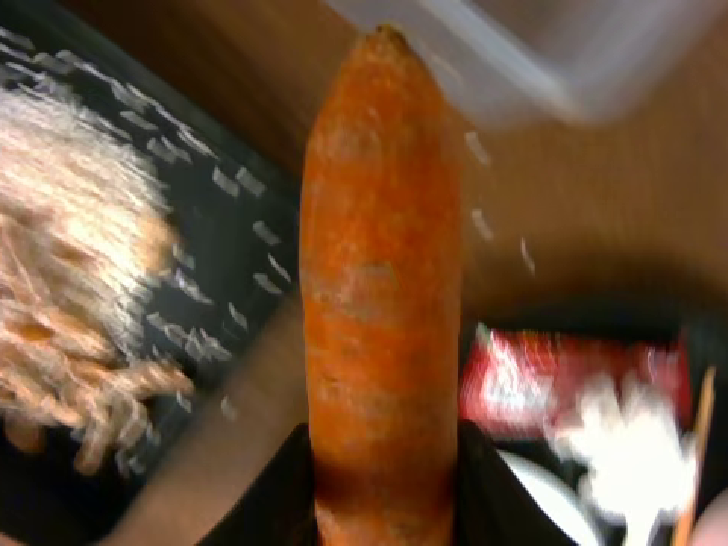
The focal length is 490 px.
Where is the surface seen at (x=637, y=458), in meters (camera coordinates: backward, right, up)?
(-0.246, 0.142, -0.097)

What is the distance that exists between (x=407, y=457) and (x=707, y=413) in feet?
0.885

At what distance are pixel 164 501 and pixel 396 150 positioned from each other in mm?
250

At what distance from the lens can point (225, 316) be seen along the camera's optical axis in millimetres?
243

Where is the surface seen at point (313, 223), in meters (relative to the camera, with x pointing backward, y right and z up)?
(-0.077, -0.008, 0.008)

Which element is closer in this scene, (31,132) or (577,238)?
(31,132)

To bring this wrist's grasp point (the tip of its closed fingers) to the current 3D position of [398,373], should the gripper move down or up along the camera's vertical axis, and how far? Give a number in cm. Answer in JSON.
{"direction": "up", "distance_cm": 1.9}

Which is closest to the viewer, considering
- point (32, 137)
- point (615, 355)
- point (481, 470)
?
point (481, 470)

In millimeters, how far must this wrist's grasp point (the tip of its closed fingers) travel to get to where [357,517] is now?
18

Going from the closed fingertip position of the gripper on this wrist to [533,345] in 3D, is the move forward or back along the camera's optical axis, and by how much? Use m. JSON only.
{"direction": "forward", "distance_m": 0.152}

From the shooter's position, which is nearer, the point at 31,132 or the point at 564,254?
the point at 31,132

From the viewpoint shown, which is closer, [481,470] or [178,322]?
[481,470]

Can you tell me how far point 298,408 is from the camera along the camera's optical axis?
10.05 inches

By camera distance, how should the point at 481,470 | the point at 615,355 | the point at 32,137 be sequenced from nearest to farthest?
the point at 481,470, the point at 32,137, the point at 615,355

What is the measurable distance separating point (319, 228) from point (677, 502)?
29.5 cm

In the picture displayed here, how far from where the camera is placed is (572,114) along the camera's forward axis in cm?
24.9

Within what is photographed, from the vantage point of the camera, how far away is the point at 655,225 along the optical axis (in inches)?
10.20

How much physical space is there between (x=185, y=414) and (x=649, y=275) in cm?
25.5

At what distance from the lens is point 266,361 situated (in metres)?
0.251

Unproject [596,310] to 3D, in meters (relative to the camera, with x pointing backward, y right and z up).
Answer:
(-0.257, 0.125, -0.020)

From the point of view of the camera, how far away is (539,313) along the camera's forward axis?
0.841 ft

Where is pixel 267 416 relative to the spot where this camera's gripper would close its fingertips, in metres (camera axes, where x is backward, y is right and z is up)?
(-0.159, -0.053, -0.039)

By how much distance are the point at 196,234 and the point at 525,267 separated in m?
0.166

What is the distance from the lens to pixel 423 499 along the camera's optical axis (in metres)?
0.077

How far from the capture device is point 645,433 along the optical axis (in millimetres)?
239

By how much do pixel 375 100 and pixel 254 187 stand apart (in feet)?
0.570

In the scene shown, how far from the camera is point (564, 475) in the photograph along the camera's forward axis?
0.259 meters
